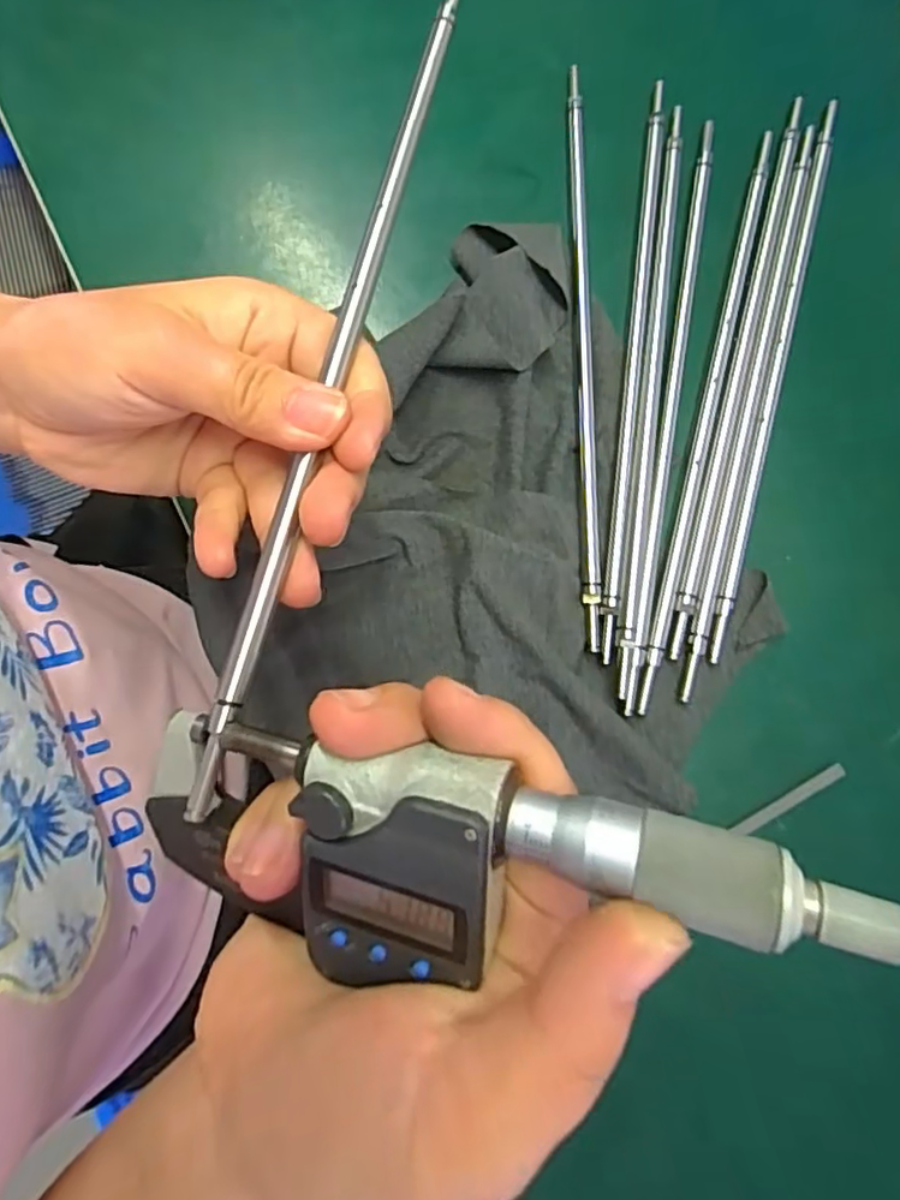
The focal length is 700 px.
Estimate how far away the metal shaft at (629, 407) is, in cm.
31.1
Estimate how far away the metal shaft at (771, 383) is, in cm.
31.2
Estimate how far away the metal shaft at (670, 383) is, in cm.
30.5
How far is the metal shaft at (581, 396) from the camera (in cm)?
31.1
